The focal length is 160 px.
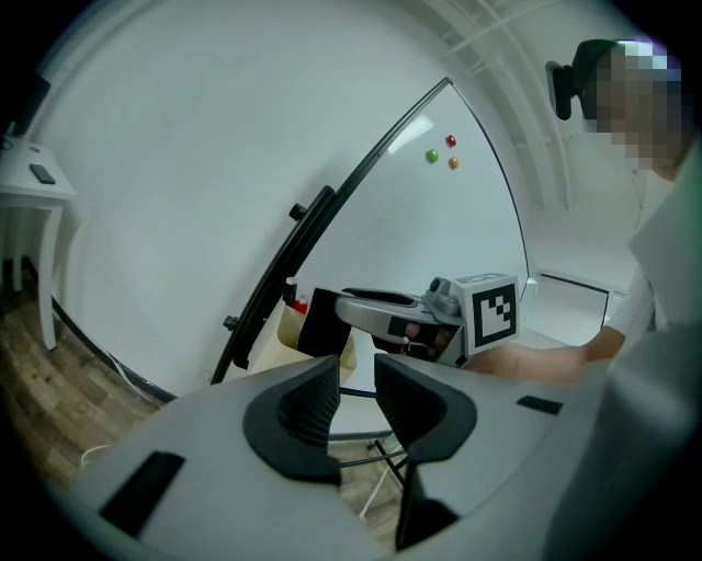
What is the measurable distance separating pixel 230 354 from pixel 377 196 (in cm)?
36.0

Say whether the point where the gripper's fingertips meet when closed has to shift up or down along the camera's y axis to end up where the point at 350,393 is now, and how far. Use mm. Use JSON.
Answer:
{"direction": "down", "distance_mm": 219}

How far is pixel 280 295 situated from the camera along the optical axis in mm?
232

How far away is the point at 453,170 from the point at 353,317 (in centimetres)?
42.3

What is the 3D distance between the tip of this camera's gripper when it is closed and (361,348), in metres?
0.235

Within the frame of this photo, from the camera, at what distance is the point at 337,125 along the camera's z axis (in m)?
0.214

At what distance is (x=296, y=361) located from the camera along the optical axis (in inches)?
6.40

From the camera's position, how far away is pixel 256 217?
210mm

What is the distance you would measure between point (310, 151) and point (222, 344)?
1.115 ft

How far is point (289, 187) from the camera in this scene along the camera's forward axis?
215 millimetres

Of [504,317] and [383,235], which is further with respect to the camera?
[383,235]

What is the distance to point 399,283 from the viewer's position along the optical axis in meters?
0.326

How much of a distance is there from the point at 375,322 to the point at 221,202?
0.258 m

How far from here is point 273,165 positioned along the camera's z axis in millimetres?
200

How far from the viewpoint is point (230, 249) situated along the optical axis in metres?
0.206

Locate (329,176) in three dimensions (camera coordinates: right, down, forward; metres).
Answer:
(-0.035, -0.158, 0.231)

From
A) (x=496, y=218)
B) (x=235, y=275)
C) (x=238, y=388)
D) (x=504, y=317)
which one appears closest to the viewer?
(x=238, y=388)

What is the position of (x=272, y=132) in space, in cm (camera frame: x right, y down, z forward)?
(-11.9, -22.0, 18.5)

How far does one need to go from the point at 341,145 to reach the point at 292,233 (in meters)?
0.168

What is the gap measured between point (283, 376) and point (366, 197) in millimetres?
269

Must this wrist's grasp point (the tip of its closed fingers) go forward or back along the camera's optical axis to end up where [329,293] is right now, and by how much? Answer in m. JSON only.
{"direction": "forward", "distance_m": 0.063}

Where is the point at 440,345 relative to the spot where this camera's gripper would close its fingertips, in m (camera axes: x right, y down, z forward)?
(0.079, 0.012, 0.035)

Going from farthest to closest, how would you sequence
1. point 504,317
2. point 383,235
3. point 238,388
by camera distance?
point 383,235, point 504,317, point 238,388

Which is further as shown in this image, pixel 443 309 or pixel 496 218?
pixel 496 218

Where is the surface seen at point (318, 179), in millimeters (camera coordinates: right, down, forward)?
(-51, -152, 227)

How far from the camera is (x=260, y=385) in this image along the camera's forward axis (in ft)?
0.217

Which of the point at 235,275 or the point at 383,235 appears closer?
the point at 235,275
